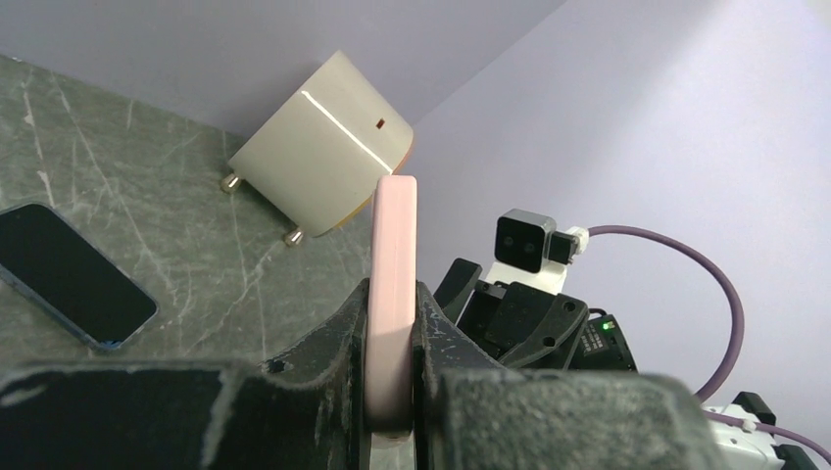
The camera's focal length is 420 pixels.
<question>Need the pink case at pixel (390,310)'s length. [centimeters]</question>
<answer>Somewhere around 6.8 centimeters.</answer>
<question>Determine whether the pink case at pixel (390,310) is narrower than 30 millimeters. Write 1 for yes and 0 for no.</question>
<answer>1</answer>
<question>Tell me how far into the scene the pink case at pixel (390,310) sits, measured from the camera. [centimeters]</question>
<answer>Roughly 10.7 centimeters from the viewpoint.</answer>
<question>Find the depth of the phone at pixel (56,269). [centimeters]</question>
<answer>36.9 centimeters.</answer>
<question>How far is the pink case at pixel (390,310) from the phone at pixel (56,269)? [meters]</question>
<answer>Straight line: 0.406 meters.</answer>
